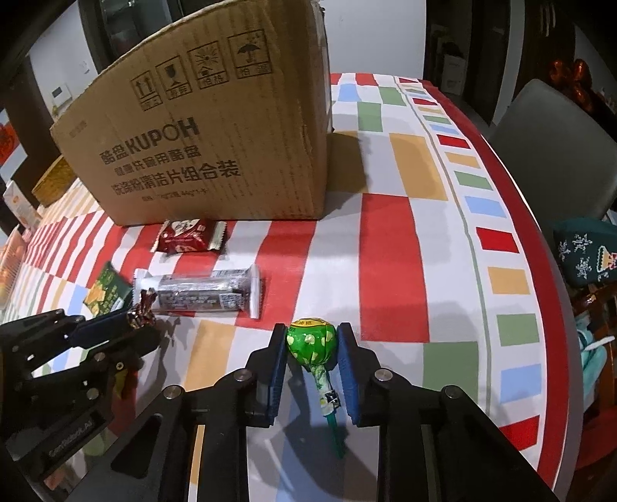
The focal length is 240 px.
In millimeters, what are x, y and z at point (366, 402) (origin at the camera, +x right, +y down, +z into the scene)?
(18, 45, 67)

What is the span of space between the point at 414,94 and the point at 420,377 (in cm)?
43.7

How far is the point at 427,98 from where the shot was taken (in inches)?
11.91

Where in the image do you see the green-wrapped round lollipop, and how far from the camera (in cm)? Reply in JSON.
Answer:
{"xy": [311, 340], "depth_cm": 10.3}

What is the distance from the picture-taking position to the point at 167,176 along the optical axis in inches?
5.34

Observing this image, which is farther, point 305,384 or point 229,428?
point 305,384

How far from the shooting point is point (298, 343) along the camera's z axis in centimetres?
10.3

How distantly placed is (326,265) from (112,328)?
0.14 metres

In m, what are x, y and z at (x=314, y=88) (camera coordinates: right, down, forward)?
(0.001, -0.086, 0.092)

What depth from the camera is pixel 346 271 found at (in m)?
0.15

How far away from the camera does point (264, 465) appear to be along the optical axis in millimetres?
91

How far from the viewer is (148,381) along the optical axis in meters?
0.12

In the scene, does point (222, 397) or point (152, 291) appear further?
point (152, 291)

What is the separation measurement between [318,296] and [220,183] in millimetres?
96

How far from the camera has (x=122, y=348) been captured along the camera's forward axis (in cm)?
9.7

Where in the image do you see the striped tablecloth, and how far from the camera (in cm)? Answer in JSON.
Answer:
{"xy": [390, 247], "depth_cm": 15.3}

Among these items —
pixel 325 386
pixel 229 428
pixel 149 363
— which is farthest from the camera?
pixel 149 363

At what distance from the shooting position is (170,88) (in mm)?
79

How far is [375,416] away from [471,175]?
9.03 inches
